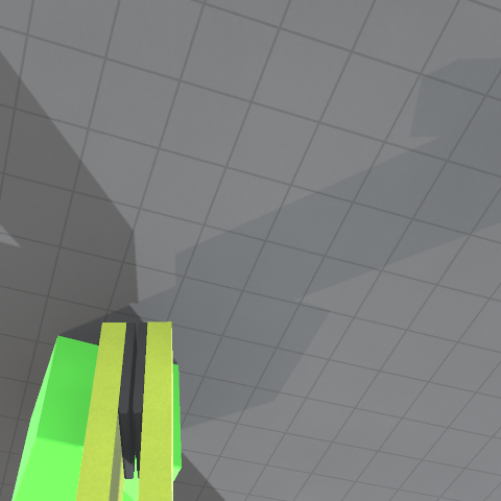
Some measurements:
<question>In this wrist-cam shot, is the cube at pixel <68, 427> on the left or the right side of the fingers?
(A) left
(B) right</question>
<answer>(A) left</answer>
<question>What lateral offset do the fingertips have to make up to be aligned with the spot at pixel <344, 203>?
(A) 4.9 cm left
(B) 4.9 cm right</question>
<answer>(B) 4.9 cm right</answer>
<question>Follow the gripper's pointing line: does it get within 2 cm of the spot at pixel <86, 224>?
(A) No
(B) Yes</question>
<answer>(A) No</answer>
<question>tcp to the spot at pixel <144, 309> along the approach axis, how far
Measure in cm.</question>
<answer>1.5 cm.</answer>
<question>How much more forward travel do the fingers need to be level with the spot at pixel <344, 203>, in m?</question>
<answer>0.016 m.</answer>
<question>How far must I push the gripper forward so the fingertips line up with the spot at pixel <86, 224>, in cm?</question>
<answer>1.5 cm.</answer>
